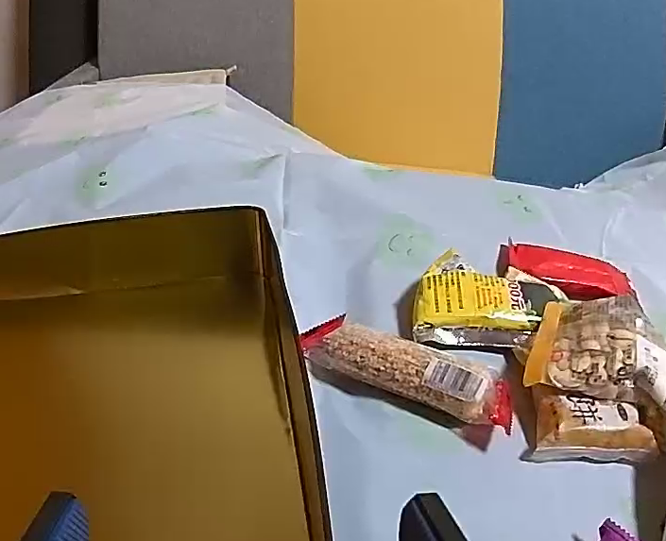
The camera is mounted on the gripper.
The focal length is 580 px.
pixel (x=55, y=384) depth estimate:
0.276 metres.
depth reading for pixel (x=355, y=262):
0.390 metres.
sensor-to-pixel (x=471, y=464) distance:
0.251 metres.
direct distance pixel (x=55, y=384)–pixel (x=471, y=464):
0.215 metres.
sensor-to-pixel (x=453, y=298) distance:
0.318 metres.
depth to pixel (x=76, y=391):
0.274 metres.
